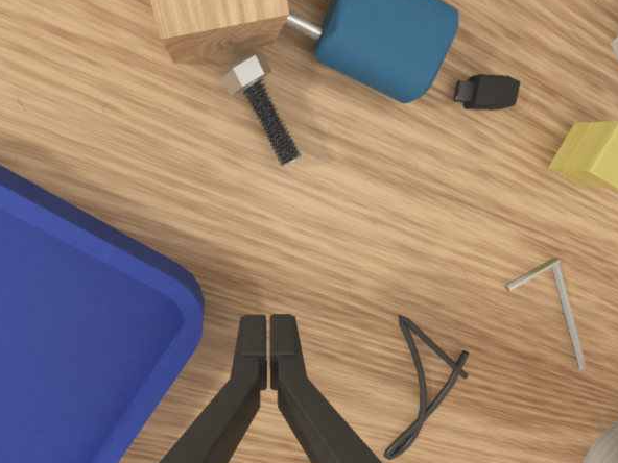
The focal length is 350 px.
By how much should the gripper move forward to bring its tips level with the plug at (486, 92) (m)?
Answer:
Approximately 0.082 meters
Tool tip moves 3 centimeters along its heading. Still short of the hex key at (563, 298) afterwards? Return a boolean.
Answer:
True
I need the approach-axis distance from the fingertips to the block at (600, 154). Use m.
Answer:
Approximately 0.065 meters
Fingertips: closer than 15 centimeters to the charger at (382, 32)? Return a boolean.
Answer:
True
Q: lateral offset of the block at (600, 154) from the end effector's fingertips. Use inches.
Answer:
5.5 inches to the right
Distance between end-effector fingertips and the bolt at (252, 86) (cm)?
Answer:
Approximately 9.0 centimeters
